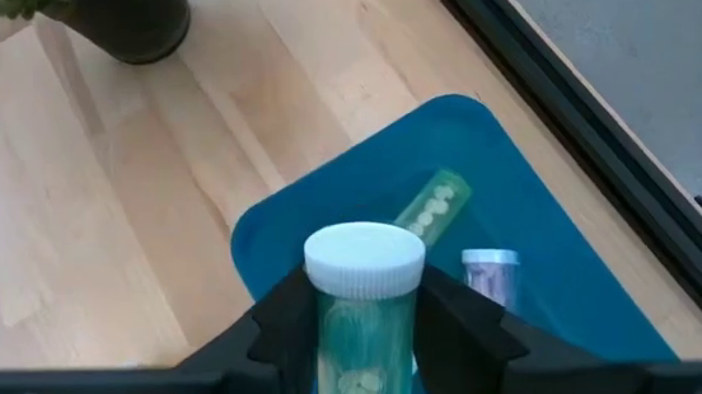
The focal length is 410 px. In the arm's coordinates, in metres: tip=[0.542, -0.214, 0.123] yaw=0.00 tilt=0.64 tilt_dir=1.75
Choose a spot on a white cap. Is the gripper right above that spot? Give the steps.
White cap: pixel (364, 263)
Spot straight below the gripper: (368, 275)
Error right in the image ≈ 0.000 m
Error up in the image ≈ 0.000 m
Image right, in the arm's axes = (cos(yaw), sin(yaw)) = (cos(0.00), sin(0.00)) = (1.000, 0.000)
Image up, in the arm's axes = (-sin(yaw), cos(yaw)) = (0.000, 1.000)
Move = error right × image right + error up × image up = 0.000 × (1.000, 0.000) + 0.000 × (0.000, 1.000) = (0.000, 0.000) m
New position = tip + move = (0.542, -0.214) + (0.000, 0.000) = (0.542, -0.214) m
Length of the move = √(0.000² + 0.000²) = 0.000 m
Lined up (within 0.02 m)? 0.000 < 0.02, so yes
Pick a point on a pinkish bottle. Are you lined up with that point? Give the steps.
Pinkish bottle: pixel (488, 272)
Spot straight below the gripper: (368, 275)
Error right in the image ≈ 0.054 m
Error up in the image ≈ 0.011 m
Image right, in the arm's axes = (cos(yaw), sin(yaw)) = (cos(0.00), sin(0.00)) = (1.000, 0.000)
Image up, in the arm's axes = (-sin(yaw), cos(yaw)) = (0.000, 1.000)
Move = error right × image right + error up × image up = 0.054 × (1.000, 0.000) + 0.011 × (0.000, 1.000) = (0.054, 0.011) m
New position = tip + move = (0.542, -0.214) + (0.054, 0.011) = (0.596, -0.203) m
Length of the move = √(0.054² + 0.011²) = 0.055 m
Lined up (within 0.02 m)? 0.055 ≥ 0.02, so no
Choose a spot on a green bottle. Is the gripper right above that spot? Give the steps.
Green bottle: pixel (433, 209)
Spot straight below the gripper: (368, 275)
Error right in the image ≈ 0.031 m
Error up in the image ≈ 0.045 m
Image right, in the arm's axes = (cos(yaw), sin(yaw)) = (cos(0.00), sin(0.00)) = (1.000, 0.000)
Image up, in the arm's axes = (-sin(yaw), cos(yaw)) = (0.000, 1.000)
Move = error right × image right + error up × image up = 0.031 × (1.000, 0.000) + 0.045 × (0.000, 1.000) = (0.031, 0.045) m
New position = tip + move = (0.542, -0.214) + (0.031, 0.045) = (0.573, -0.169) m
Length of the move = √(0.031² + 0.045²) = 0.055 m
Lined up (within 0.02 m)? 0.055 ≥ 0.02, so no
